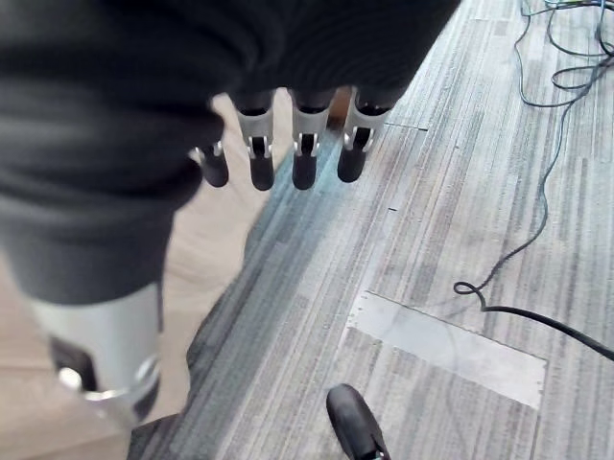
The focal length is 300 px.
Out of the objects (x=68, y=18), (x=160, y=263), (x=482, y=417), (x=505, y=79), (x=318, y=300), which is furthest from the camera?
(x=505, y=79)

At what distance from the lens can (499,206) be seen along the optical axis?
0.641m

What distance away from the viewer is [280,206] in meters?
0.757

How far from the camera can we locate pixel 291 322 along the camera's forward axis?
0.622 m

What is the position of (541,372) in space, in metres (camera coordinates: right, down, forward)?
(0.400, 0.208, 0.498)

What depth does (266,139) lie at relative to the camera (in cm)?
16.0

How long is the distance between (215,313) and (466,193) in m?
0.618

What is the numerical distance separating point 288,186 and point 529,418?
65.9cm

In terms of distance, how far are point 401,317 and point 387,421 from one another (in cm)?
18.2

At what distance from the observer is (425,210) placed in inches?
26.55

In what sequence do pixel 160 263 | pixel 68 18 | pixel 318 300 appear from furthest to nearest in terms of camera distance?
pixel 318 300, pixel 160 263, pixel 68 18

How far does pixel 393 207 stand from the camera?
69.4 cm

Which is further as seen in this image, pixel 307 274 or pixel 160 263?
pixel 307 274

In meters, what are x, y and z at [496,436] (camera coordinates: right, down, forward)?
(0.310, 0.300, 0.475)

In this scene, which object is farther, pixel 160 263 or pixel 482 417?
pixel 482 417

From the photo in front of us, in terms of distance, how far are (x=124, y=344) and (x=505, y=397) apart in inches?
24.02

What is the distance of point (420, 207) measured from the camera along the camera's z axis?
68.1cm

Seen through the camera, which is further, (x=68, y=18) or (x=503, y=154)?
(x=503, y=154)

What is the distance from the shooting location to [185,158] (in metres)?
0.062

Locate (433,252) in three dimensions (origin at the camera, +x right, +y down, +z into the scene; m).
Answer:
(0.278, 0.011, 0.630)

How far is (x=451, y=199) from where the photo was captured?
26.51 inches

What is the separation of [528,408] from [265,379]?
0.445 meters

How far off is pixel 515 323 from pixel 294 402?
1.391 feet
